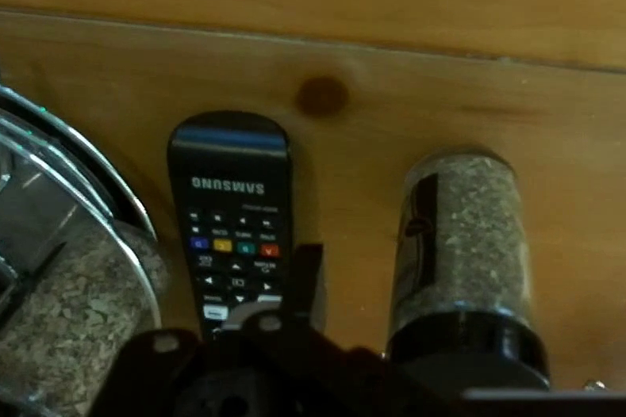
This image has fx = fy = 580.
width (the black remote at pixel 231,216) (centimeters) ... 4.4
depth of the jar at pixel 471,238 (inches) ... 6.6
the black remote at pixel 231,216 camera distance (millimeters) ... 209
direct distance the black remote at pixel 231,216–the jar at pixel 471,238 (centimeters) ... 9.0
